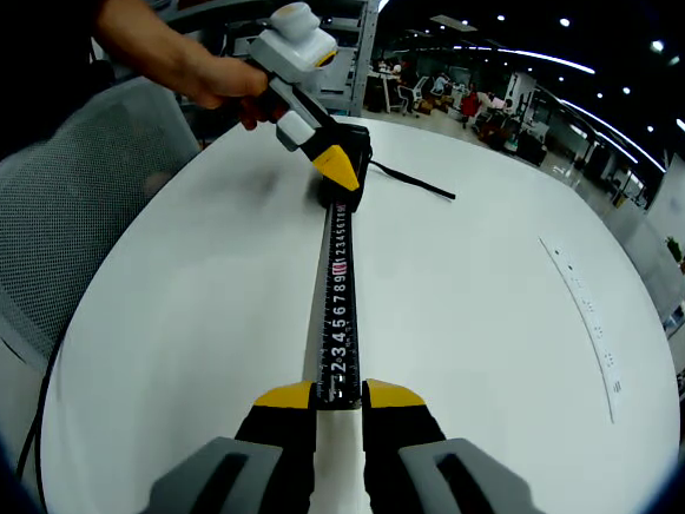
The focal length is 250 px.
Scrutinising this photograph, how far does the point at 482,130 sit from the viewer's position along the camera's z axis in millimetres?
3690

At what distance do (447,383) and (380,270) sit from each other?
11.3 centimetres

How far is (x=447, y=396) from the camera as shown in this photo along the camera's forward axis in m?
0.144

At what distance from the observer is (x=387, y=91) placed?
3.599 metres

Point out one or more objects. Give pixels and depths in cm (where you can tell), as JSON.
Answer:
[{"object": "numbered blade", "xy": [341, 308], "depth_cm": 15.7}, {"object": "case", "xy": [360, 144], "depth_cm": 23.8}, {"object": "grey mesh chair", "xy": [68, 209]}]

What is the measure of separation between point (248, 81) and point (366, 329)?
24.4 cm

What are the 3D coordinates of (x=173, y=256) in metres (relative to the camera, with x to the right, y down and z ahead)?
(-0.163, -0.002, 0.202)

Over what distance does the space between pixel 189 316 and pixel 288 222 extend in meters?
0.137

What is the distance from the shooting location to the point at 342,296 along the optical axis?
16.6 cm

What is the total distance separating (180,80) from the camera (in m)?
0.168

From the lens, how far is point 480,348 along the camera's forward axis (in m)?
0.173

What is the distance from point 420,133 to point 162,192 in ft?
1.912

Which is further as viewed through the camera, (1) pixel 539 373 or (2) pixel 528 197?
(2) pixel 528 197

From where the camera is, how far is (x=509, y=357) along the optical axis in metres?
0.167

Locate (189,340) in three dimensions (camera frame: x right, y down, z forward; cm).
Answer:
(-11.2, 6.0, 15.0)

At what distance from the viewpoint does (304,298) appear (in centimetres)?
19.0

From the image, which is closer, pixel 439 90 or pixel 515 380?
pixel 515 380

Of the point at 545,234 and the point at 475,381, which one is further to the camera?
the point at 545,234
